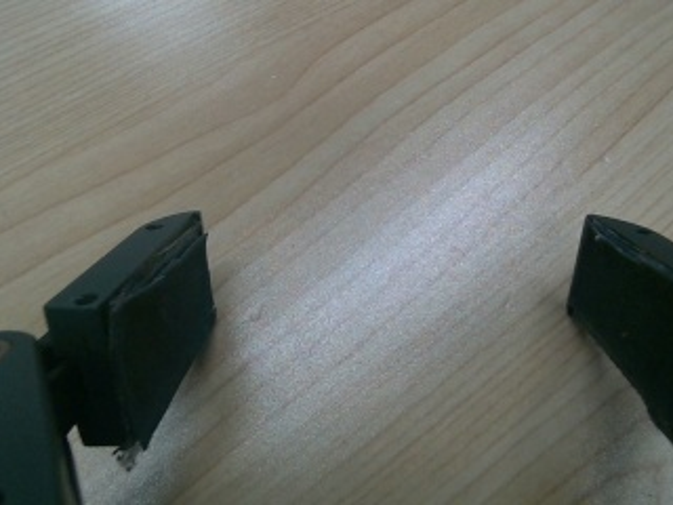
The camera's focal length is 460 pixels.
How far does pixel (236, 466) sit from pixel (461, 373)? (in meters)

0.050 m.

Now find how far pixel (358, 264) is from pixel (272, 421). (in meters)

0.039 m.

Estimate the camera's range to pixel (610, 135). (in meters)

0.121 m.

Is pixel (461, 373) less than 0.13 m out from the lens?

Yep.

Depth of pixel (272, 421) from the viewer? (in meters)

0.094 m.

